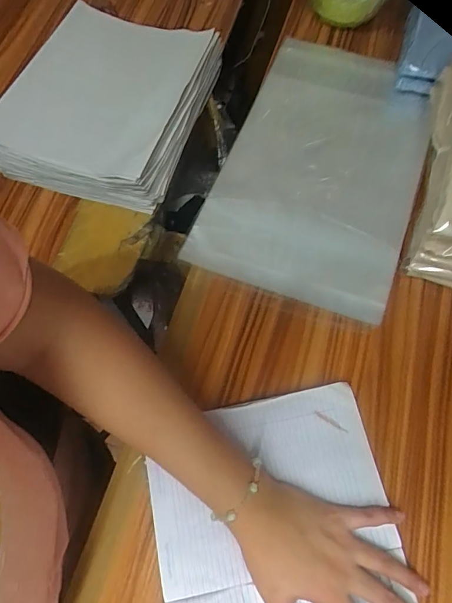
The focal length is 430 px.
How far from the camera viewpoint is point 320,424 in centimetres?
39.8

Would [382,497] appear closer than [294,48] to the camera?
Yes

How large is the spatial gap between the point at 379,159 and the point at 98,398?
0.430m

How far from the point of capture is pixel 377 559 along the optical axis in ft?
1.121

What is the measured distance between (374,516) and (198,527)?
14.9 centimetres

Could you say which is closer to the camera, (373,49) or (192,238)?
(192,238)

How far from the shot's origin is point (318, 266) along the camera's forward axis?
1.544 ft

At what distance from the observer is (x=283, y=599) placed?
0.323 metres

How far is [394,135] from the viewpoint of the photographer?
1.741ft

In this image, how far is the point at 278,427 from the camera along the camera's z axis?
39.9 cm

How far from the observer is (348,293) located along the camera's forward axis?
45.8 cm

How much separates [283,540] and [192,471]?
0.300ft

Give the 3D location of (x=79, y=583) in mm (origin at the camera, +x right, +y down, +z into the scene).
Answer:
(-124, 240, 363)

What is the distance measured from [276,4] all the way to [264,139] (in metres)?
0.672

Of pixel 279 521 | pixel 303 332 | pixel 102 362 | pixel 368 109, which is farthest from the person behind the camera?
pixel 368 109

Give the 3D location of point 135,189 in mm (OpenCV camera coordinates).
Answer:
(-102, -125, 477)

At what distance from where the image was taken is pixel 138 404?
296 mm

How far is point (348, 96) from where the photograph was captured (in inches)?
22.74

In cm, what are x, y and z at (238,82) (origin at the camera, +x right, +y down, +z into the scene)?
(3.6, -65.4, 127.8)

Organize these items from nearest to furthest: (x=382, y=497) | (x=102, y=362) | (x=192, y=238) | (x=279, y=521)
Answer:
(x=102, y=362), (x=279, y=521), (x=382, y=497), (x=192, y=238)

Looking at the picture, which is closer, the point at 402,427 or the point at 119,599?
the point at 119,599

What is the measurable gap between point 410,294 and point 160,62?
0.434 m

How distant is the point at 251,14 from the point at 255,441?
1.000 metres
